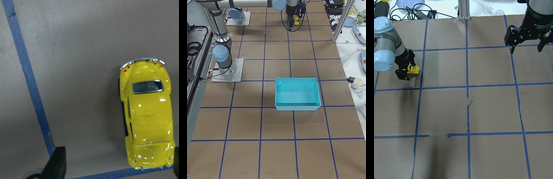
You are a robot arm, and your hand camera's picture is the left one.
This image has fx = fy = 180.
Aligning with the yellow beetle car at (147, 118). Lateral correction? Vertical correction, in centimetres?
=> right by 2.5, up by 3.2
